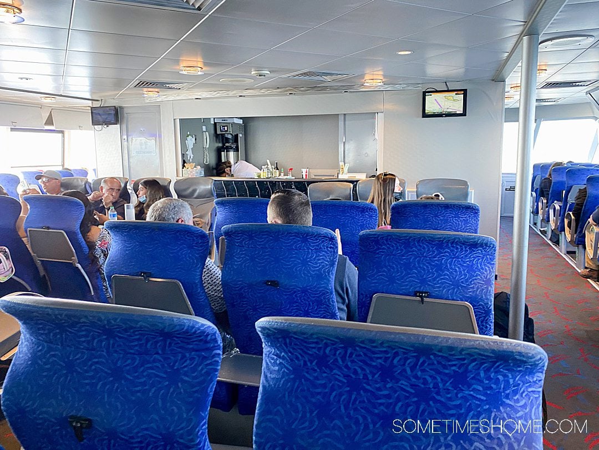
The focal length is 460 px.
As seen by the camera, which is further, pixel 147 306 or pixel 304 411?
pixel 147 306

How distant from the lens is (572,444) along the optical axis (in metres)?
2.43

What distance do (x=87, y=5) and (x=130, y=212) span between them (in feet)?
6.30

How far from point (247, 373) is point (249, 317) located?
282 millimetres

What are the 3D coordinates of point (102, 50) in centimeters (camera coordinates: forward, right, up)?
(465, -198, 175)

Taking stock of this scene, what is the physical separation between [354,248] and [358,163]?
615 centimetres

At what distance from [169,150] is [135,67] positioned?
366 centimetres

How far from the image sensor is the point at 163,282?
2.19m

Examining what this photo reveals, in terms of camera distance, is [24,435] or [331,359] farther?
[24,435]

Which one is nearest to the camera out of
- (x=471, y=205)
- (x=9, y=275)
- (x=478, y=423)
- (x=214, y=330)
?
(x=478, y=423)

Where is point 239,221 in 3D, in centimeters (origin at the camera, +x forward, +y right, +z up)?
(401, -52, 3)

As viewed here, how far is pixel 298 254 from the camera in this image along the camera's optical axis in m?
1.98

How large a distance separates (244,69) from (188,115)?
3.52m

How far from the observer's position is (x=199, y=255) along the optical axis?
7.07ft

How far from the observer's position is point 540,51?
4941 millimetres

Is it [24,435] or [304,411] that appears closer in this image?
[304,411]

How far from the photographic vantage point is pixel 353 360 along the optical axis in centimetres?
80

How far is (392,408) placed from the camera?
808mm

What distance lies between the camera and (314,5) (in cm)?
319

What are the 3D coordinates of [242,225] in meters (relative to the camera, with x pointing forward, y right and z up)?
(2.06, -0.25, 0.00)

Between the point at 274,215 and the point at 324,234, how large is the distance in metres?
0.80

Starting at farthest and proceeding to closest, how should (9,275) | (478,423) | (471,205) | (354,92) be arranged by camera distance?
(354,92) → (471,205) → (9,275) → (478,423)

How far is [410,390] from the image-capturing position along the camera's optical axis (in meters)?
0.79
